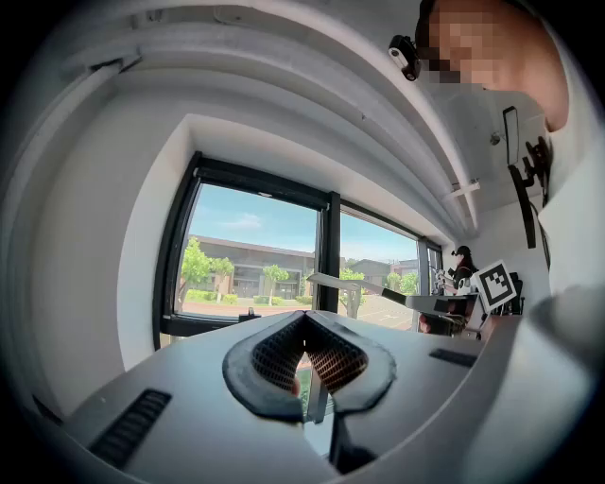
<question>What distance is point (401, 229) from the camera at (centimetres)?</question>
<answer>144.5 cm</answer>
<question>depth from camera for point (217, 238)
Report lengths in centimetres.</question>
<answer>73.0 cm</answer>
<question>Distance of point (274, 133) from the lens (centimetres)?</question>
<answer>55.8 cm</answer>
